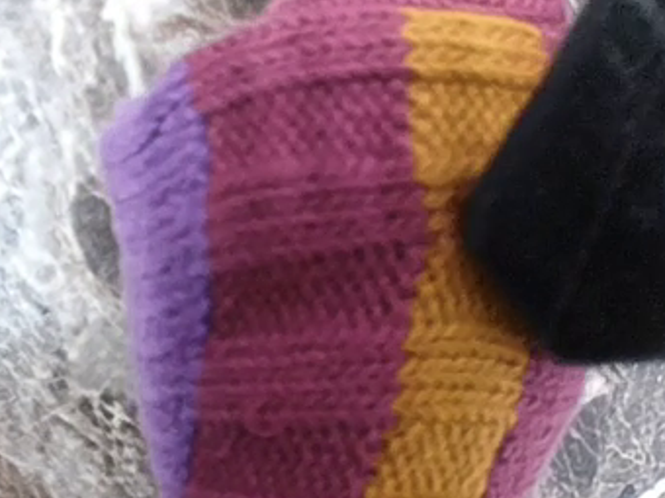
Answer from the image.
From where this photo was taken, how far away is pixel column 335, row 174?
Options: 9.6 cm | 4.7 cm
4.7 cm
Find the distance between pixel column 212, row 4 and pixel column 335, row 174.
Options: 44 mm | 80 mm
44 mm
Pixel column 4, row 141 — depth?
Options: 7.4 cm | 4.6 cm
7.4 cm
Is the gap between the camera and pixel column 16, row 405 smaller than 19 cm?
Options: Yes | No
Yes
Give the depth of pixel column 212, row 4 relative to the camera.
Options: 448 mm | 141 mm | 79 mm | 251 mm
79 mm
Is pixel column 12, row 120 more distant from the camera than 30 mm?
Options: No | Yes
Yes
